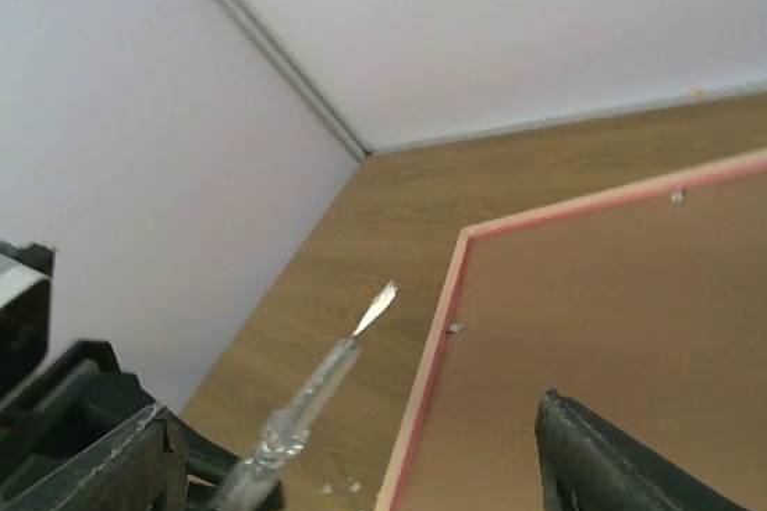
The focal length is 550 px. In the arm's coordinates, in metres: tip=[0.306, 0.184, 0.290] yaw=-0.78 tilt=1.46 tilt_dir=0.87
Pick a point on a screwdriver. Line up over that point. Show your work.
Screwdriver: at (308, 400)
Spot straight below the gripper: below the image
Offset right in the image ≈ -0.037 m
Offset up in the image ≈ 0.042 m
Image right, in the arm's axes = (cos(yaw), sin(yaw)) = (cos(-0.78), sin(-0.78)) = (0.711, -0.703)
Image up, in the arm's axes = (-sin(yaw), cos(yaw)) = (0.703, 0.711)
Move = offset right * image right + offset up * image up = -0.037 * (0.711, -0.703) + 0.042 * (0.703, 0.711) = (0.003, 0.056) m
Goal = tip + move = (0.306, 0.184) + (0.003, 0.056) = (0.309, 0.240) m
Distance to move = sqrt(0.003^2 + 0.056^2) = 0.056 m
Lined up to begin with (within 0.02 m)? 0.056 >= 0.02, so no
